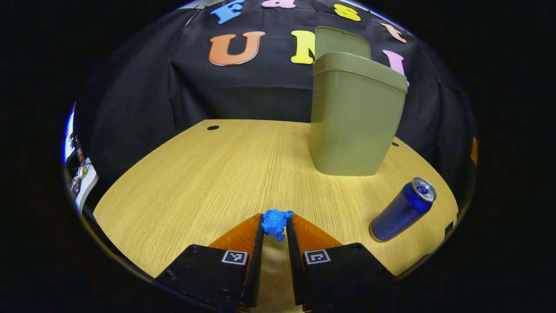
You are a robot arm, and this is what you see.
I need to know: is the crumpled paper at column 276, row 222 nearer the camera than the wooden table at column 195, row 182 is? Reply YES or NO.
YES
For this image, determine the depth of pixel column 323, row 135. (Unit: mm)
I'd estimate 251 mm.
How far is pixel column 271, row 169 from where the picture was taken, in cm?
Approximately 29.8 cm.
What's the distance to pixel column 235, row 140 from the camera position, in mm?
Estimated at 428 mm.
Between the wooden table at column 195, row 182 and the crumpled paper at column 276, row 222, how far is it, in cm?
~20.4 cm
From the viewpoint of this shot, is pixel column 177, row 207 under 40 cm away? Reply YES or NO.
YES
